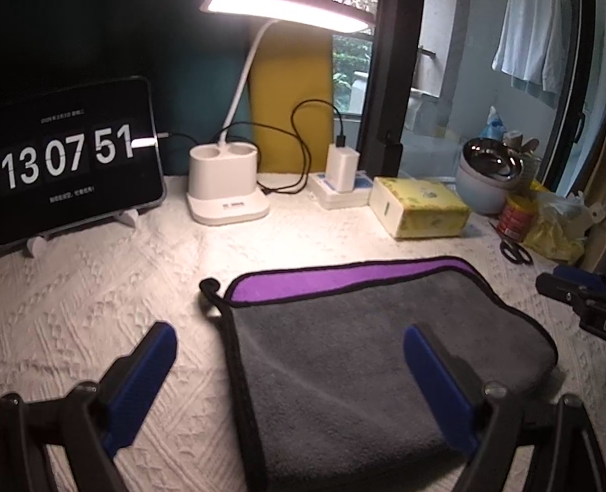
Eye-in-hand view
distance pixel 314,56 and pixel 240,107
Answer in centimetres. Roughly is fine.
12 cm
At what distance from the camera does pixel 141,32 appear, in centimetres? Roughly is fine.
Looks like 29 cm.
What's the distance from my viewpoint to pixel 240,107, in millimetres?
Maybe 383 mm.
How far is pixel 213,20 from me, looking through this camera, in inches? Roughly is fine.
Pixel 213,20 sits about 12 in away.
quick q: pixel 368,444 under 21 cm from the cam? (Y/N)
Y
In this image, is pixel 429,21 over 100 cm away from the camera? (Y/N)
Y
